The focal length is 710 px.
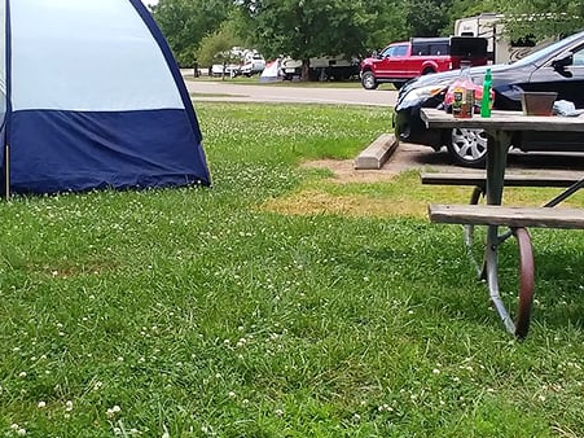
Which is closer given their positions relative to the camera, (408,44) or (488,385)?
(488,385)

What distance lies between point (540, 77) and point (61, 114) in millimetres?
4872

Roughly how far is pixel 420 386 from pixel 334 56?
37626mm

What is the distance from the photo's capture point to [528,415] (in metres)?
2.52

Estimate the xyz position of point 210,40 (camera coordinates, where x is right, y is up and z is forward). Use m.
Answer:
(-5.80, 12.69, 49.60)

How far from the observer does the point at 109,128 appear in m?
6.36

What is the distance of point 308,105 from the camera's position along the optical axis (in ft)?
59.8

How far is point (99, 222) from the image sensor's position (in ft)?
16.6

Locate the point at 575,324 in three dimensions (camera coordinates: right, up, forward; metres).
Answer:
(1.29, -0.48, 3.37)

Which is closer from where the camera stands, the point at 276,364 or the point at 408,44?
the point at 276,364

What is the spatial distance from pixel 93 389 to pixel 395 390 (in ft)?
3.68

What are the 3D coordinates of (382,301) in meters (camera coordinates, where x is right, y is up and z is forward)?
(0.44, -0.40, 3.57)

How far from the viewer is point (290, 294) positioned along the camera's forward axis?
3627mm

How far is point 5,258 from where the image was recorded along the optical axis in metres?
4.18

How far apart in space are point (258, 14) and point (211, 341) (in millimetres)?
37159

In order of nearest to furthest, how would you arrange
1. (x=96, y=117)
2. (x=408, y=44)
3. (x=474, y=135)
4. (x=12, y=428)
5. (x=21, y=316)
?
(x=12, y=428)
(x=21, y=316)
(x=96, y=117)
(x=474, y=135)
(x=408, y=44)

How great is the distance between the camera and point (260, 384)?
8.98ft

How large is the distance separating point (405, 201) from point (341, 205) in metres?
0.61

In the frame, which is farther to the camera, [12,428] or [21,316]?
[21,316]

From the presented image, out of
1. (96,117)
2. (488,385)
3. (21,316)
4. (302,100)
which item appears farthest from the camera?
(302,100)

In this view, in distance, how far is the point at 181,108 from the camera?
6.70m

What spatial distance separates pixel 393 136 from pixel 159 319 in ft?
23.5

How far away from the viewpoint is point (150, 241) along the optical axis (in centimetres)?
461
